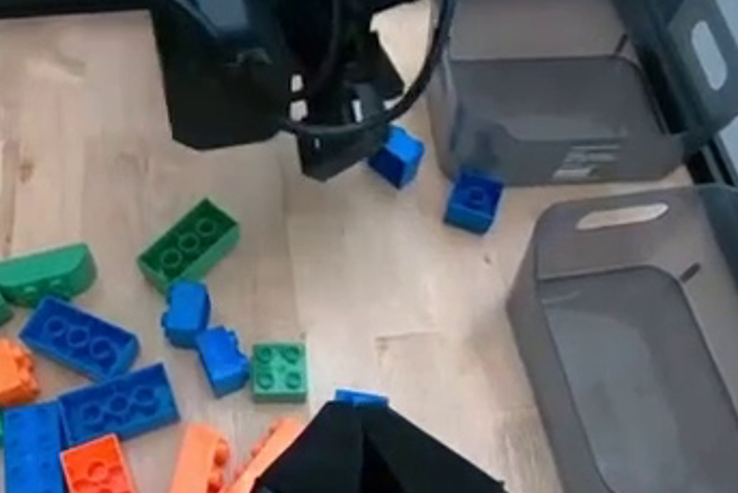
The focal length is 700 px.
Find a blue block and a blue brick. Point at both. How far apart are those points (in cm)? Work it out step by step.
Blue block: pixel (65, 334), depth ≈ 41.9 cm
Blue brick: pixel (123, 407), depth ≈ 40.6 cm
Offset in the image plane ≈ 5.7 cm
Depth offset = 41.9 − 40.6 = 1.3 cm
Total distance = √(offset in the image plane² + depth offset²) = √(5.7² + 1.3²) = 5.8 cm
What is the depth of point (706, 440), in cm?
42.1
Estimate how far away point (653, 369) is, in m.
0.442
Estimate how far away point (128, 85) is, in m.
0.536
